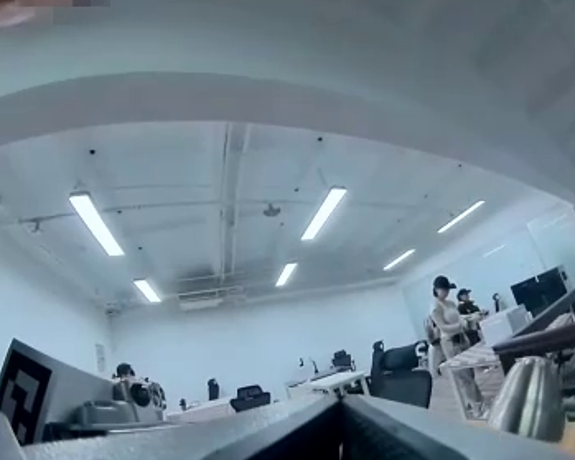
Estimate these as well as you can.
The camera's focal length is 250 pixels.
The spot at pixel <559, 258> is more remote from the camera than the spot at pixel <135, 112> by 184 cm.
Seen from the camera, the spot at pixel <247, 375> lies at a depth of 494 cm.
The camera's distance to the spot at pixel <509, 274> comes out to 360 cm.
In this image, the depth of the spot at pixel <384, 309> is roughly 576 cm.
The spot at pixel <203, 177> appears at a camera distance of 302 cm.
